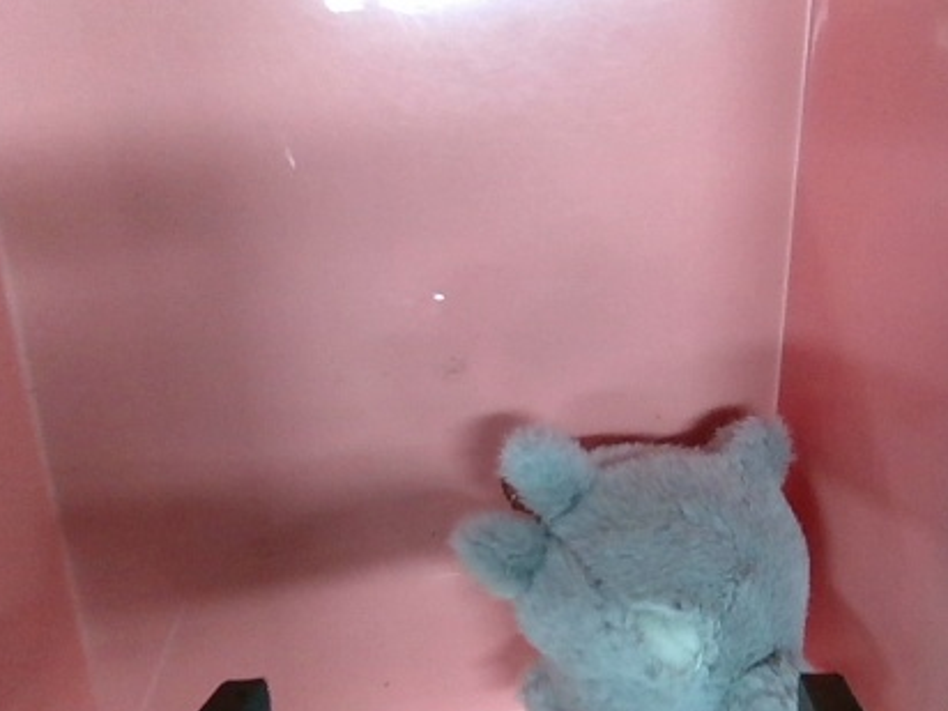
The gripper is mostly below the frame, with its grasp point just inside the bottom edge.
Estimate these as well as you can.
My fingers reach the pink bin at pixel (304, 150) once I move 0.064 m to the left, 0.108 m up and 0.081 m forward.
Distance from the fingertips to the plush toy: 0.076 m.
